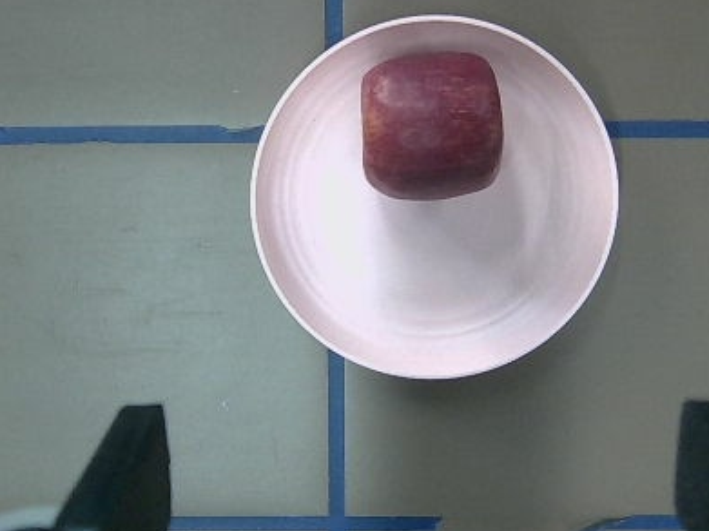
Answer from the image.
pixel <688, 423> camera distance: 14.2 cm
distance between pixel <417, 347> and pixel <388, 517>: 11.5 cm
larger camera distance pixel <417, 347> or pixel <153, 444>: pixel <417, 347>
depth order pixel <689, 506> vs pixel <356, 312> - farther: pixel <356, 312>
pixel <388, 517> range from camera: 52.3 cm
